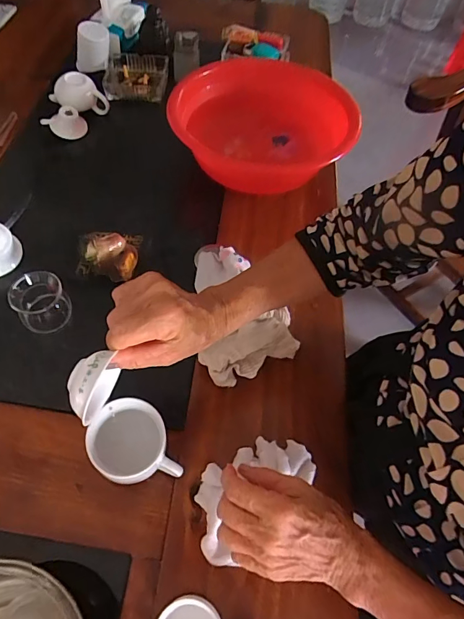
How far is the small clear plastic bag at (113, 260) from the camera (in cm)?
59.3
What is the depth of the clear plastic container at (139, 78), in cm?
84.3
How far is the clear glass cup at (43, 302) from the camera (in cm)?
52.3
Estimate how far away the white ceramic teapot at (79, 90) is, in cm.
78.4
